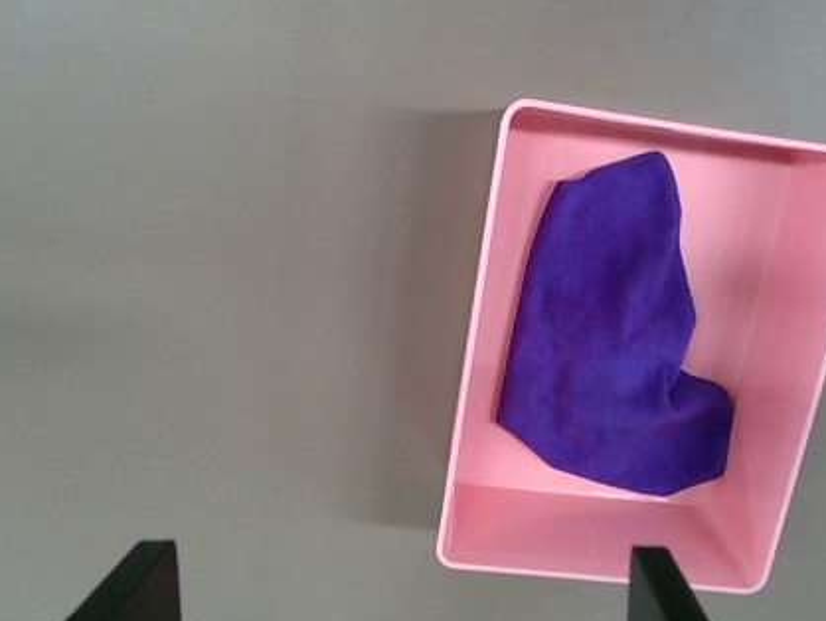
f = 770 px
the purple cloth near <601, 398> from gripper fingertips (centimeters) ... 42.9
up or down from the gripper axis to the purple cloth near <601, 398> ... down
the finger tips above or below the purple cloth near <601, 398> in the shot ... below
